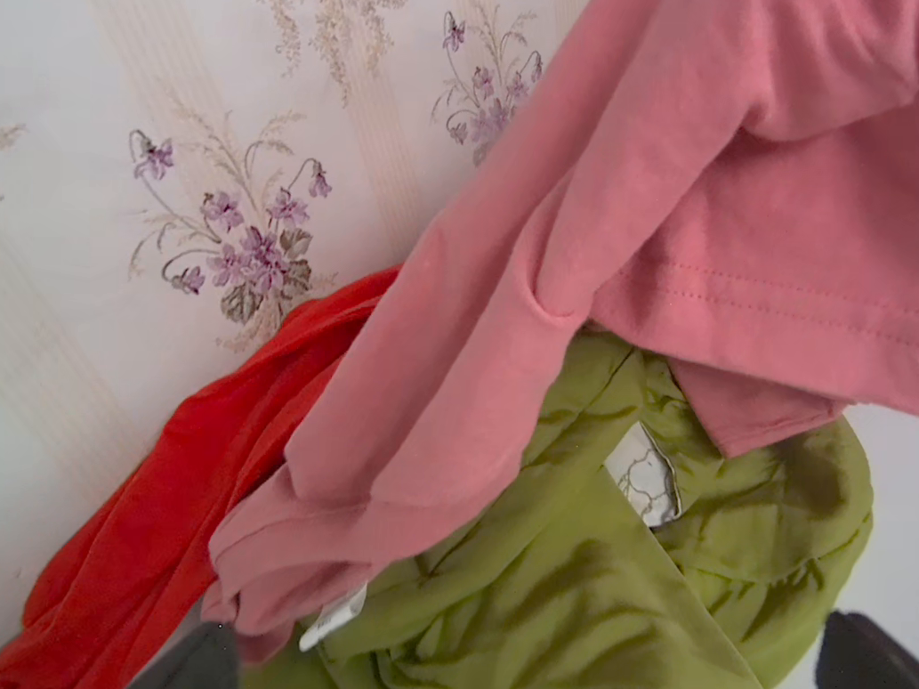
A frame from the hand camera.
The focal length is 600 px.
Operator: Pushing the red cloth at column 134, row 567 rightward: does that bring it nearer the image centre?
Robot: Yes
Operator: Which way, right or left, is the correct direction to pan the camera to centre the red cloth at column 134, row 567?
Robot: Left
